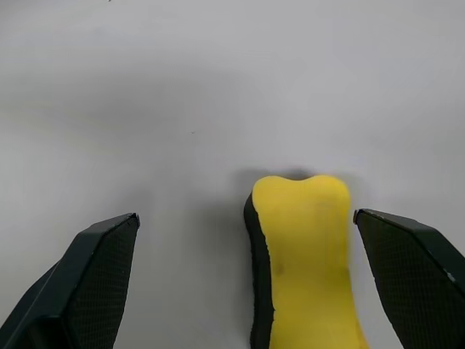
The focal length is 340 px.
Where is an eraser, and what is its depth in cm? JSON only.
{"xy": [308, 271], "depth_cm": 11.5}
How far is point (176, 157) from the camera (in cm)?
14.4
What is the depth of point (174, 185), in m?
0.140
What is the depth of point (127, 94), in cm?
14.8
